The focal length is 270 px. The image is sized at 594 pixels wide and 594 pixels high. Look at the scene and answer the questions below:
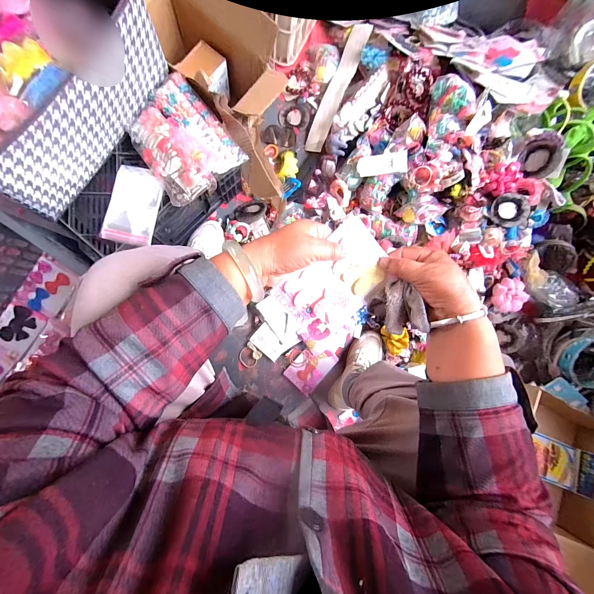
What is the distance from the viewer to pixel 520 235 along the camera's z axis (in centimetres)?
79.2

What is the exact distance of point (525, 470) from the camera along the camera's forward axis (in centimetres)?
25.7

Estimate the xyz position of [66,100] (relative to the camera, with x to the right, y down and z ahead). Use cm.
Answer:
(-35.4, -30.3, 41.0)

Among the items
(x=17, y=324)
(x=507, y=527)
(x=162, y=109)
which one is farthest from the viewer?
(x=17, y=324)

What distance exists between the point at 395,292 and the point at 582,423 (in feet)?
2.735

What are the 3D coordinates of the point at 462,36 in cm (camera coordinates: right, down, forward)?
(50.0, -78.8, 80.8)

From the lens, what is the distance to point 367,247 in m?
0.324

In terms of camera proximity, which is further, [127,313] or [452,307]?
[452,307]

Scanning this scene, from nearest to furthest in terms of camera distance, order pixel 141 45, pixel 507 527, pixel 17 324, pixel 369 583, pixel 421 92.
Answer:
pixel 369 583
pixel 507 527
pixel 141 45
pixel 17 324
pixel 421 92

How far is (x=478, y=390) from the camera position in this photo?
0.902 feet

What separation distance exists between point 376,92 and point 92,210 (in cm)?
81.9

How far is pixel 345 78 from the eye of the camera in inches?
31.65

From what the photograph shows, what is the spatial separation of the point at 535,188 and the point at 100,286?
103.6cm

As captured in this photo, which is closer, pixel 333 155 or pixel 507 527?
pixel 507 527

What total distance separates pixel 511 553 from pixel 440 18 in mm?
1234

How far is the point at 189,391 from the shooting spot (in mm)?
358

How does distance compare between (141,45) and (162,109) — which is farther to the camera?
(162,109)

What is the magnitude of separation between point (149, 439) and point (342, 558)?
17.1 cm

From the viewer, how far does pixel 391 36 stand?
0.757 meters

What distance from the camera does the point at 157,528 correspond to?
16.8 cm

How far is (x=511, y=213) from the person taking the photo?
75.1 centimetres

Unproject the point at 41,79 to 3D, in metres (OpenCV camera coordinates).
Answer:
(-0.441, -0.376, 0.462)

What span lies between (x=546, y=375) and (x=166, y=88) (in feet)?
4.129
